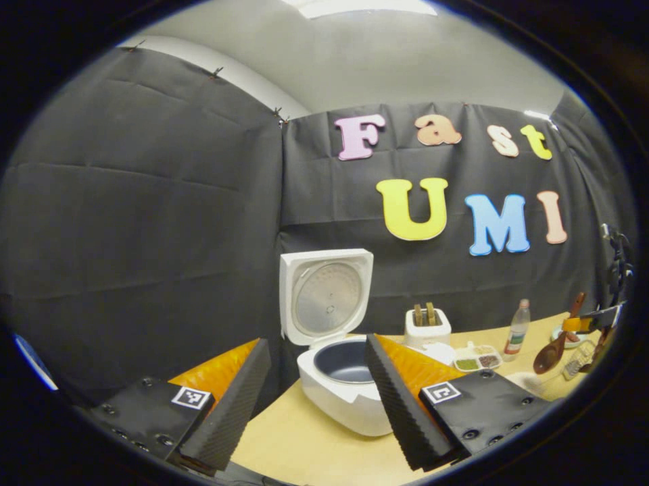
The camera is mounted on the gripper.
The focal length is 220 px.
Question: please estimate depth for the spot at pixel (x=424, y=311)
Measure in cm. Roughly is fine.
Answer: 58 cm from the camera.

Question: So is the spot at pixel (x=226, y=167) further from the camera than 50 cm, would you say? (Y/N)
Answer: Y

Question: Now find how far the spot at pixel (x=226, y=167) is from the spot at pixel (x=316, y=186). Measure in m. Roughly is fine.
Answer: About 0.47 m, straight-line.

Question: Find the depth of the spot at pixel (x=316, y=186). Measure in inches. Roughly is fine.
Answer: Depth: 43 in.

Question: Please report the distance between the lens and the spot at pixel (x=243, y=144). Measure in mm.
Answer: Roughly 934 mm.

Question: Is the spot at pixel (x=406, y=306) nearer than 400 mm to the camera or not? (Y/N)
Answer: N

